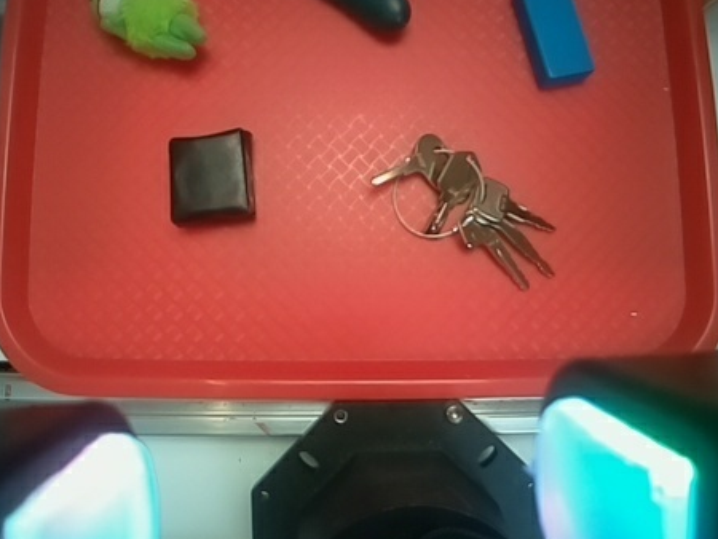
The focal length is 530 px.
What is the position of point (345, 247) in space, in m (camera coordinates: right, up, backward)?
(-0.007, 0.012, -0.292)

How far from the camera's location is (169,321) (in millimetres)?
286

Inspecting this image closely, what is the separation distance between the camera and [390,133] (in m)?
0.297

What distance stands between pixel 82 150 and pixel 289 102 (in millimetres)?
121

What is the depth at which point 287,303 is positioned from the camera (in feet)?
0.949

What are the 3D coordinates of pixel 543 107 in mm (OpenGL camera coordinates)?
(107, 94, -301)

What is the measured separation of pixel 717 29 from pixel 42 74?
0.411 m

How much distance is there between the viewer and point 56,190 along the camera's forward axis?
0.942 feet

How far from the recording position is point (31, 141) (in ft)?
0.938

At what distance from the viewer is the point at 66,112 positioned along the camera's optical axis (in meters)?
0.289

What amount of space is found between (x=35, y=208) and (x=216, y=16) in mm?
150

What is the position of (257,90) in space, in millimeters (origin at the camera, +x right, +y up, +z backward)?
(-58, 102, -295)

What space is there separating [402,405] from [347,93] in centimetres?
17.5

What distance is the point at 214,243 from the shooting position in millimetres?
289

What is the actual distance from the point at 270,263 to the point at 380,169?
81 mm

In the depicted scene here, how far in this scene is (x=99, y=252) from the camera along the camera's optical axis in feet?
0.939

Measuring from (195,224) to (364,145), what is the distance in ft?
0.339

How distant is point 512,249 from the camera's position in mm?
295
